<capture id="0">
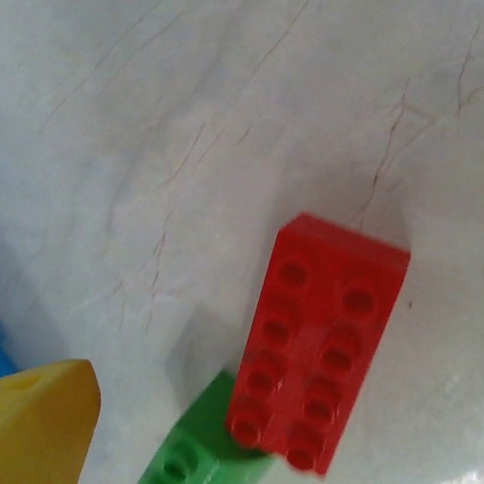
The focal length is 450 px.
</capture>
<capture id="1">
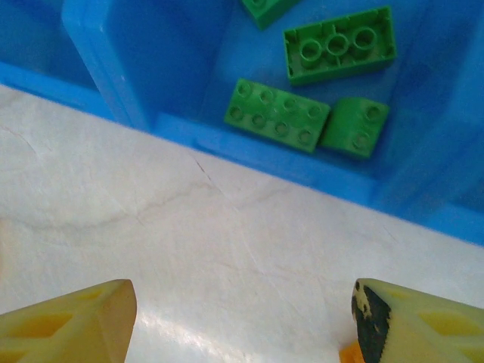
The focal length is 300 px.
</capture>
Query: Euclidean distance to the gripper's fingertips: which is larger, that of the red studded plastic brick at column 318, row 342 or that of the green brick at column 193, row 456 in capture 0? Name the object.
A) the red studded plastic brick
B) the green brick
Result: B
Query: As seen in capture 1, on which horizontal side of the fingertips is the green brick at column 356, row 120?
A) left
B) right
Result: B
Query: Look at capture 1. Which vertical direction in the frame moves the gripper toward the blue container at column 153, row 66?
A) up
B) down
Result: A
